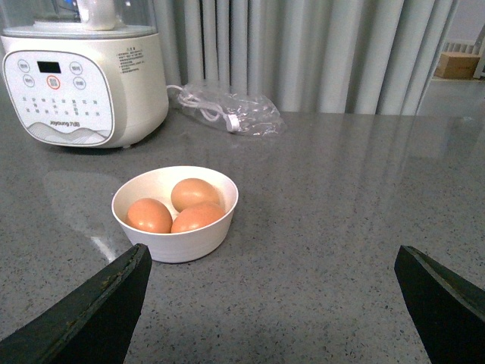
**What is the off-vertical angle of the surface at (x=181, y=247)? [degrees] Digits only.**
16

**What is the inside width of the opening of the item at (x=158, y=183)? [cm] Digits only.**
11

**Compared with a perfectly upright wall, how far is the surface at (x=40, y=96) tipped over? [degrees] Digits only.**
1

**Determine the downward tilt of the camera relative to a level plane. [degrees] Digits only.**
30

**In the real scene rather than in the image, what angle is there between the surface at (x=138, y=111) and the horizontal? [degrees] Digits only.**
88

